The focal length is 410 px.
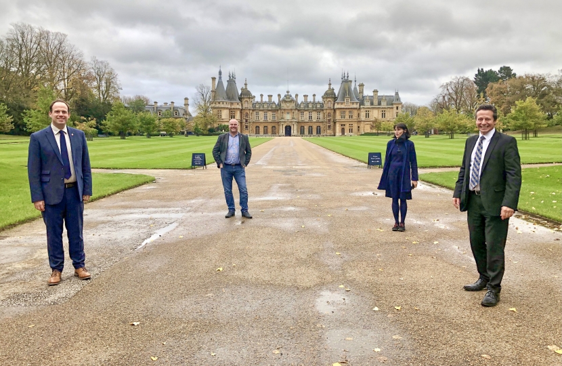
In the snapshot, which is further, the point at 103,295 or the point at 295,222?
the point at 295,222

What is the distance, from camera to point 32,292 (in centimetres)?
482

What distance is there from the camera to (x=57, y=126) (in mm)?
5102

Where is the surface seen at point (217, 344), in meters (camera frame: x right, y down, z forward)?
(-0.56, 1.42, 3.57)

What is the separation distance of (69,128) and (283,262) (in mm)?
3429

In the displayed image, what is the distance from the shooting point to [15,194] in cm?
1188

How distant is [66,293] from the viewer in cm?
480

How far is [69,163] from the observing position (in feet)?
17.1

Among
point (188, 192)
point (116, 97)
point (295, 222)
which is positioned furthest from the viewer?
point (116, 97)

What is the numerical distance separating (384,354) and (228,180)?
642 cm

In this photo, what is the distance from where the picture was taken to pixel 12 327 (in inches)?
154

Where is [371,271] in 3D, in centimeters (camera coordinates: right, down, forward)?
(123, 120, 552)

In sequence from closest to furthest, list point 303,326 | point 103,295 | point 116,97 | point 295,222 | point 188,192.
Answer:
point 303,326 → point 103,295 → point 295,222 → point 188,192 → point 116,97

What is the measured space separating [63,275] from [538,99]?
303 ft

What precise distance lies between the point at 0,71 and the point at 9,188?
54182 millimetres

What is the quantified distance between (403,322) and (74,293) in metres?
3.71

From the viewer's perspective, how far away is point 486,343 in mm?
3555

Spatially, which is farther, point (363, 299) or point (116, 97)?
point (116, 97)

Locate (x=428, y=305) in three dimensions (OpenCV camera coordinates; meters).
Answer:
(1.60, 1.32, 4.40)

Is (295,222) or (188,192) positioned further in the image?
(188,192)

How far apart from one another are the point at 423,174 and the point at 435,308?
13.8m

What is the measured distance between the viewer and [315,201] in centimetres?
1122

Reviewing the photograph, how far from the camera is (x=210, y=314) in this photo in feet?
13.7
